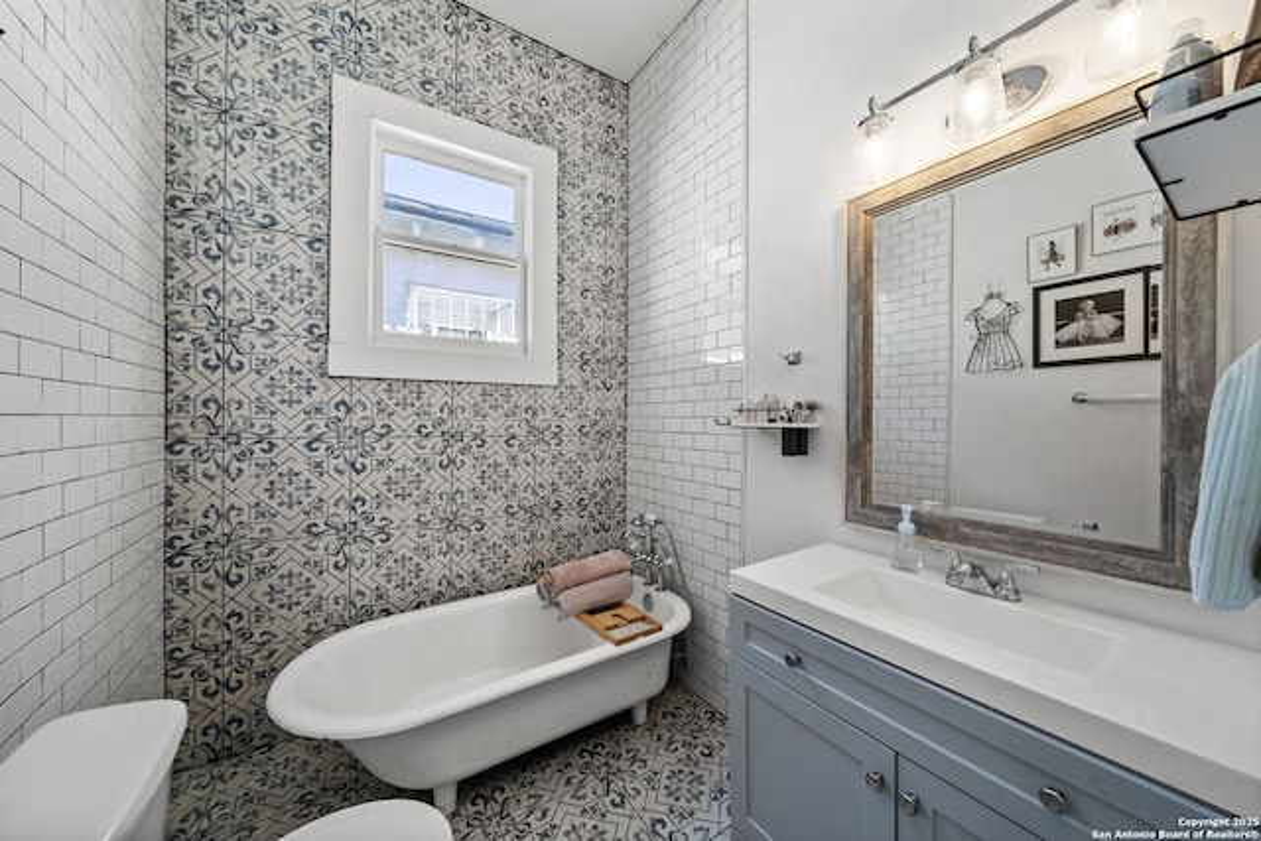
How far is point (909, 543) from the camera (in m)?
1.305
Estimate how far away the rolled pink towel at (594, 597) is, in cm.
208.1
